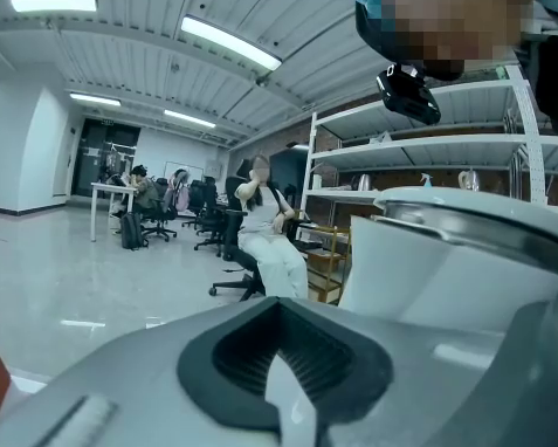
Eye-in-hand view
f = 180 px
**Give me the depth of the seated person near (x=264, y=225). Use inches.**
50.9

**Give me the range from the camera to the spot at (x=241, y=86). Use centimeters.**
254.6

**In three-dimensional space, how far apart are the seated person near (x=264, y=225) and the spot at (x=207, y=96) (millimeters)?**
3298

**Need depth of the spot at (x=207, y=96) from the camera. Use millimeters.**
2896

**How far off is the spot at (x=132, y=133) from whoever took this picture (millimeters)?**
3605

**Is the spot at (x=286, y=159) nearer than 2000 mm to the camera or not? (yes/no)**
no

